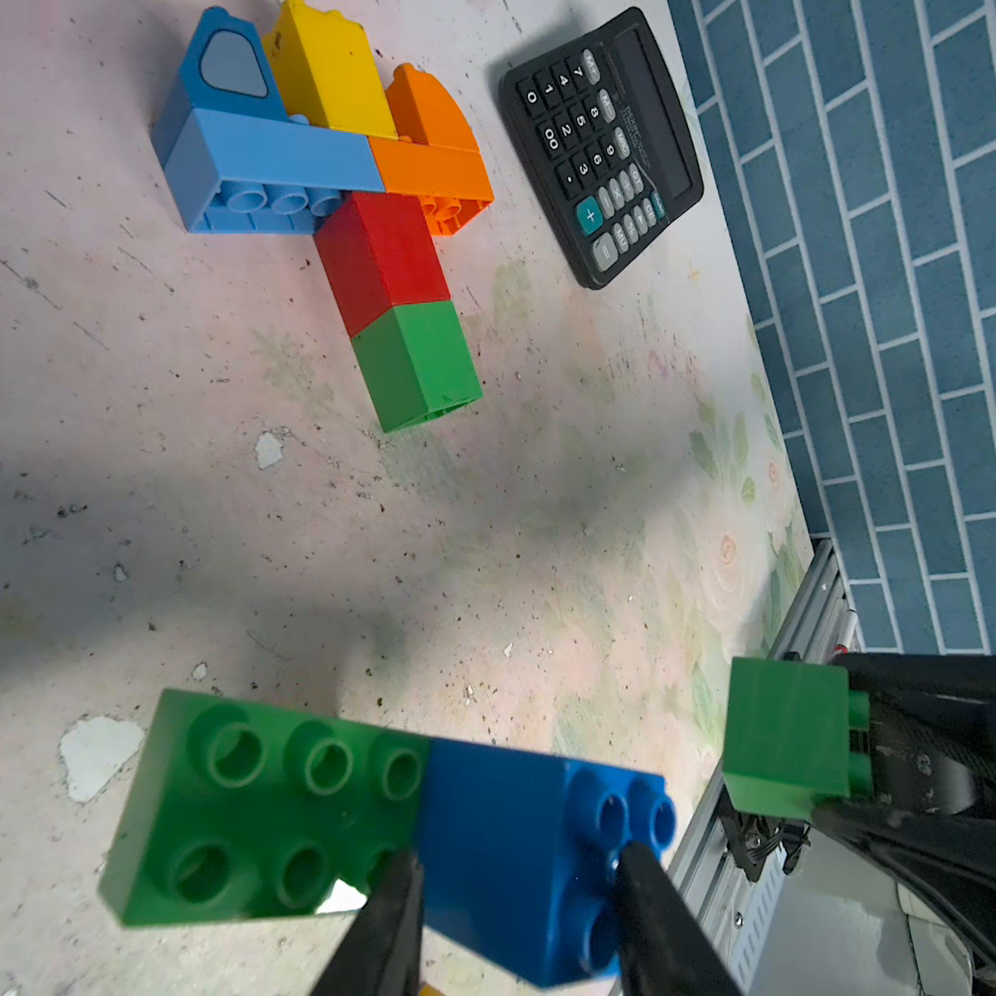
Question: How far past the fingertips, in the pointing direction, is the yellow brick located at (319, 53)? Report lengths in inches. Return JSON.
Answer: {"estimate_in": 7.2}

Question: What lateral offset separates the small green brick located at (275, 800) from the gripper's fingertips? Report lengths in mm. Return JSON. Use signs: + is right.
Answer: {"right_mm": -40}

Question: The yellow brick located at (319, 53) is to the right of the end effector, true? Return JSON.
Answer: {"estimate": false}

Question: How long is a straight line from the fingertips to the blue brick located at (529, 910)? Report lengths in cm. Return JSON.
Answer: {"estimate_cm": 0.9}

